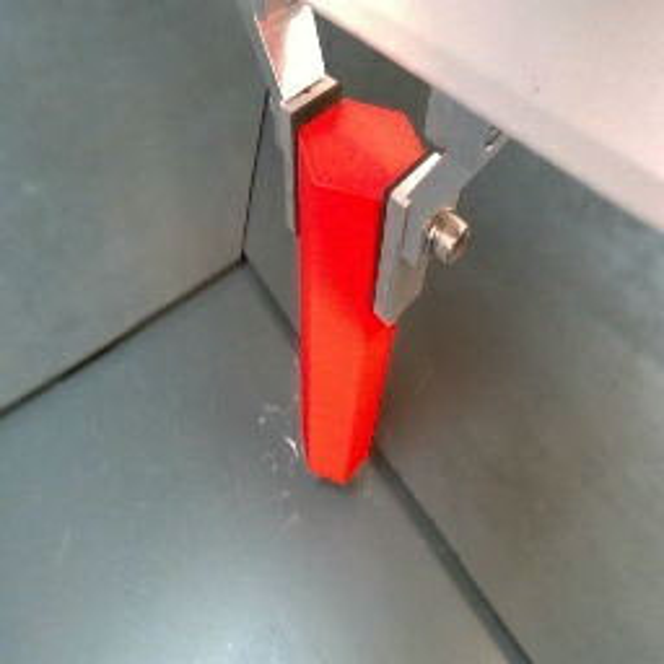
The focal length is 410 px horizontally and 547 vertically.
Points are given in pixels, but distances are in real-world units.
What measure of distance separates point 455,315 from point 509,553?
99 mm

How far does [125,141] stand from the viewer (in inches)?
11.70

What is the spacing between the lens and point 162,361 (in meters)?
0.300

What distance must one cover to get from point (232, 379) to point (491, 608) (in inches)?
7.66

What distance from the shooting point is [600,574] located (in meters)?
0.187

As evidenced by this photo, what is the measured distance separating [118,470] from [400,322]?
19.4 centimetres

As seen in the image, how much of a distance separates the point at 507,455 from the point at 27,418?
0.308 m

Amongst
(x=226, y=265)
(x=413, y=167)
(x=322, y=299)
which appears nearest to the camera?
(x=413, y=167)

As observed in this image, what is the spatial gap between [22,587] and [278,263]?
22.0 cm

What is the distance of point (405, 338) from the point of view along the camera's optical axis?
0.250 m

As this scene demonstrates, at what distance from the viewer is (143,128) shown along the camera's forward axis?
30.2 centimetres

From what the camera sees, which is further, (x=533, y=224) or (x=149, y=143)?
(x=149, y=143)

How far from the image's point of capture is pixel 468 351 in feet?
0.748

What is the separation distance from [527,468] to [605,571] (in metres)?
0.045

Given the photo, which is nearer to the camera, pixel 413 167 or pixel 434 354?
pixel 413 167

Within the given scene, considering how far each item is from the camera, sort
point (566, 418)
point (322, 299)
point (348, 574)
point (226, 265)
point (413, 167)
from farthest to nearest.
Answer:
point (226, 265), point (348, 574), point (566, 418), point (322, 299), point (413, 167)

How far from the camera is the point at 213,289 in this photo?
1.098 feet

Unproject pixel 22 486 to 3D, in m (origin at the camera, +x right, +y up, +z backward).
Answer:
(-0.191, -0.072, -0.255)

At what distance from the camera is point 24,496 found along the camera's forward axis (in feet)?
0.825

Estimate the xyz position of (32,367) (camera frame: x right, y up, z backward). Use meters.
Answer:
(-0.203, -0.017, -0.280)

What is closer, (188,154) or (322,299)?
(322,299)

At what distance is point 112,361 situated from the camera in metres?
0.300

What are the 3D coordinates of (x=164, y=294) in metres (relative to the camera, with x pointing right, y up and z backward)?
(-0.124, 0.024, -0.316)
